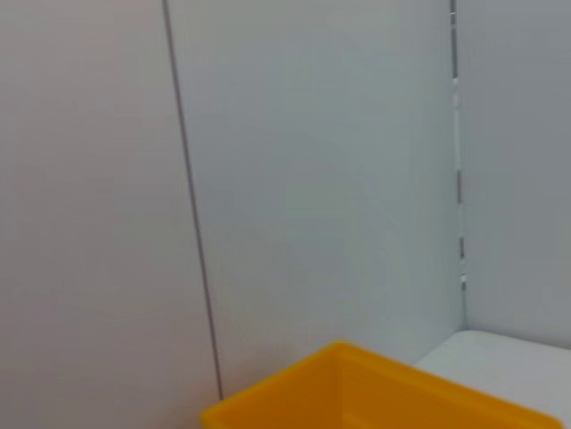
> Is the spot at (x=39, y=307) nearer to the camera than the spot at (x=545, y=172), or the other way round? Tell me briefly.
Looks like the spot at (x=39, y=307).
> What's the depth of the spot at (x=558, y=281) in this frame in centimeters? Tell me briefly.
Looks like 64.4 cm.
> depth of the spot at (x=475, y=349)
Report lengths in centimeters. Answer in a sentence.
It's 66.3 cm away.
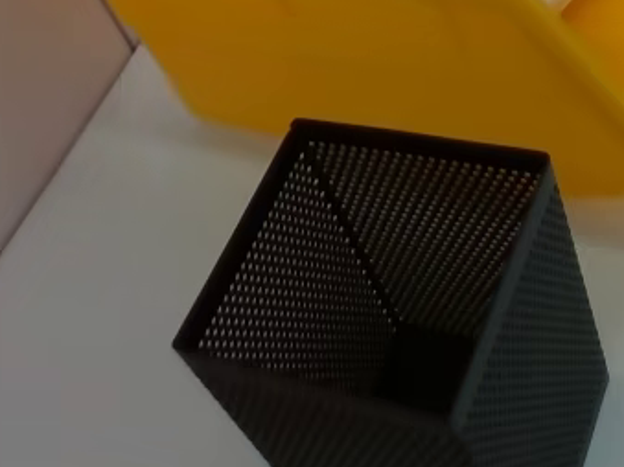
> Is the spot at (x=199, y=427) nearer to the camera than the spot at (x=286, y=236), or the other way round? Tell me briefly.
Looks like the spot at (x=286, y=236).
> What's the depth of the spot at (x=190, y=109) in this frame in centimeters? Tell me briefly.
Looks like 46.1 cm.
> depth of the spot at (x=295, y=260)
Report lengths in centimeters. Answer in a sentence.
It's 30.3 cm away.
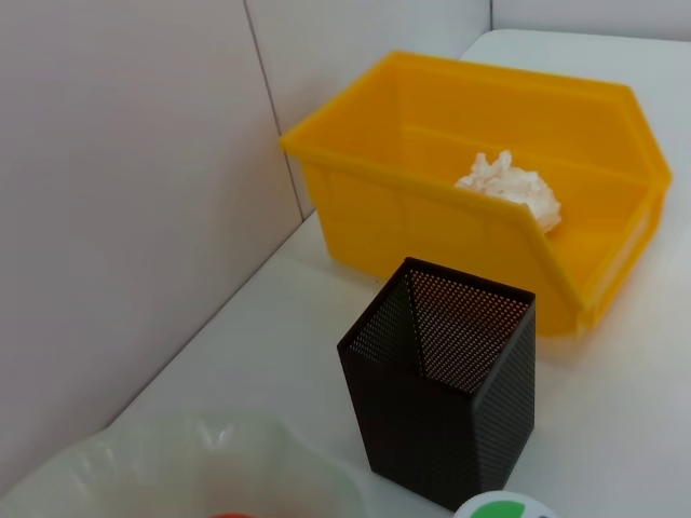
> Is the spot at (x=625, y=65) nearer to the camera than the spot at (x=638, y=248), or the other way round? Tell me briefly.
Looks like the spot at (x=638, y=248).
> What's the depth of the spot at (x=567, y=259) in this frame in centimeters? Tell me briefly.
Looks like 47.9 cm.
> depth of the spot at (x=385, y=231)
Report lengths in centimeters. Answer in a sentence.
It's 44.8 cm away.
